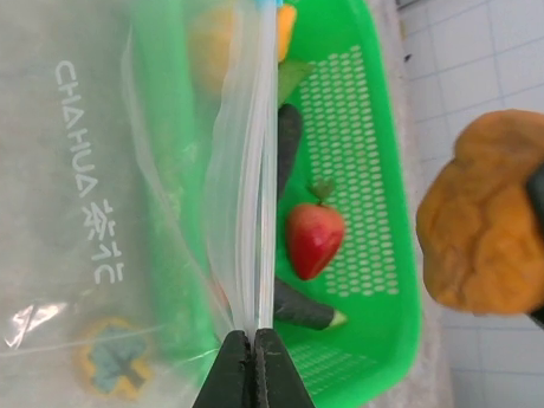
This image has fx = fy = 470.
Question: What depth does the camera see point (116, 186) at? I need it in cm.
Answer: 32.9 centimeters

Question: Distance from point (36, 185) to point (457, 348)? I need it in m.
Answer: 0.694 meters

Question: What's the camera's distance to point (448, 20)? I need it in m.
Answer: 0.796 meters

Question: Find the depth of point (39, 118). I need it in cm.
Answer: 29.3 centimeters

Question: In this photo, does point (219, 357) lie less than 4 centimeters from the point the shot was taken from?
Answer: no

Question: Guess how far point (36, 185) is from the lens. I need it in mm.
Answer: 286 millimeters

